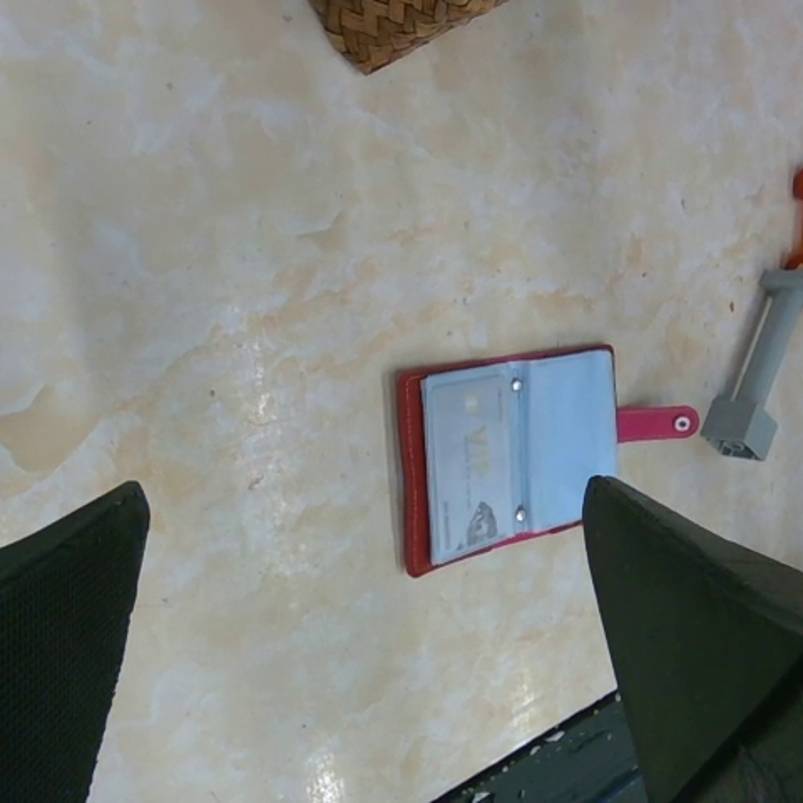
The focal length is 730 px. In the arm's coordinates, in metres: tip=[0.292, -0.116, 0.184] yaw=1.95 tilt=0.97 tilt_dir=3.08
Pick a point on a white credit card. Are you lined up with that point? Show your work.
White credit card: at (469, 400)
Where the gripper would land, going straight down: (149, 438)
Error right in the picture ≈ 0.159 m
Error up in the picture ≈ 0.014 m
Picture right, in the arm's axes = (cos(yaw), sin(yaw)) = (cos(1.95), sin(1.95)) = (-0.370, 0.929)
Picture up, in the arm's axes = (-sin(yaw), cos(yaw)) = (-0.929, -0.370)
Move = error right × picture right + error up × picture up = 0.159 × (-0.370, 0.929) + 0.014 × (-0.929, -0.370) = (-0.072, 0.143) m
New position = tip + move = (0.292, -0.116) + (-0.072, 0.143) = (0.220, 0.027) m
Distance to move = √((-0.072)² + 0.143²) = 0.160 m
Lined up (within 0.02 m)? 0.160 ≥ 0.02, so no
